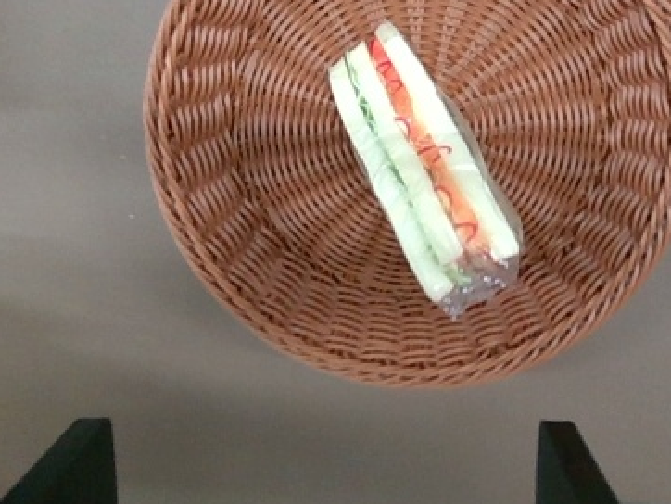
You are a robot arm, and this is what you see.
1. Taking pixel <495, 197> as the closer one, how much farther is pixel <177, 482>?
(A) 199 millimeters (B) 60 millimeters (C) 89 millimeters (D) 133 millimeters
(A) 199 millimeters
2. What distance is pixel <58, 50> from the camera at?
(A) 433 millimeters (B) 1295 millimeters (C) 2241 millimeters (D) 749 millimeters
(A) 433 millimeters
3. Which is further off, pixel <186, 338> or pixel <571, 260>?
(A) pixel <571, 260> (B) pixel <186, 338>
(B) pixel <186, 338>
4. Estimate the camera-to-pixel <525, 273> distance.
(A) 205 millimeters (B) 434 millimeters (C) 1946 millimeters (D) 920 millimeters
(B) 434 millimeters
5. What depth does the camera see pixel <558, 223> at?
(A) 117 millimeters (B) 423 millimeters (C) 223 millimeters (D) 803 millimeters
(B) 423 millimeters
